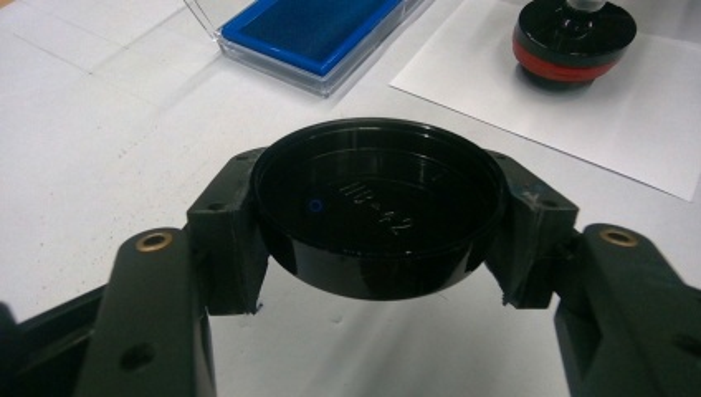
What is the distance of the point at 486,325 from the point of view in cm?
13.1

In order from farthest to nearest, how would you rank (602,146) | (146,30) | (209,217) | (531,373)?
(146,30) > (602,146) > (531,373) > (209,217)

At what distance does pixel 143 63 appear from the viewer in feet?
0.786

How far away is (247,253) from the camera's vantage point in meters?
0.079

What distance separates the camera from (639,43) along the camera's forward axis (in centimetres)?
20.3

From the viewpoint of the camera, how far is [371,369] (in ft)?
0.416

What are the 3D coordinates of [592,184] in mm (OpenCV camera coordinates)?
(107, -6, 158)

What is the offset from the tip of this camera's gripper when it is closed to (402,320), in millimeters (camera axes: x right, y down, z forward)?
(15, 50, 27)

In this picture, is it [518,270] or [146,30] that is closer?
[518,270]

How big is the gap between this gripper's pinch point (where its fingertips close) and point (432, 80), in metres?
0.122

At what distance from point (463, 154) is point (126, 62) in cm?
24.7

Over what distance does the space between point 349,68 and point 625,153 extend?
147 millimetres

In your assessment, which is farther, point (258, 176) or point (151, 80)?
point (151, 80)

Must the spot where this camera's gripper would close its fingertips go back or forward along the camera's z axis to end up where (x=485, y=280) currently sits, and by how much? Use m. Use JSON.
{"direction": "forward", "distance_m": 0.033}

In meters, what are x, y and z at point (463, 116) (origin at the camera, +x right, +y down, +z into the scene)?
(0.059, -0.043, 0.187)

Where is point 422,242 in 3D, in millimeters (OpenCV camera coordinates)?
(17, 11, 88)

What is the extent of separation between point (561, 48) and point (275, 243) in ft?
0.533

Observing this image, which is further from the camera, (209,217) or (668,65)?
(668,65)

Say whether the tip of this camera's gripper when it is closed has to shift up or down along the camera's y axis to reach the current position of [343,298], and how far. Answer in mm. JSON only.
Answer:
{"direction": "down", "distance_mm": 44}

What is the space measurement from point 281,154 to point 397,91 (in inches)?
4.89

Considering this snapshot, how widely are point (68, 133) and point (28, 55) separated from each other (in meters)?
0.106

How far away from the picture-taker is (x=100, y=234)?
0.551ft

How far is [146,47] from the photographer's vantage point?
25.0 cm

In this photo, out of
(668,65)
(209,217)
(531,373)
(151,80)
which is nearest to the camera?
(209,217)

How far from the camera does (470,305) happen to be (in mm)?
136

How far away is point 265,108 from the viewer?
20.4 centimetres

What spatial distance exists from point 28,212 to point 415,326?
19.6cm
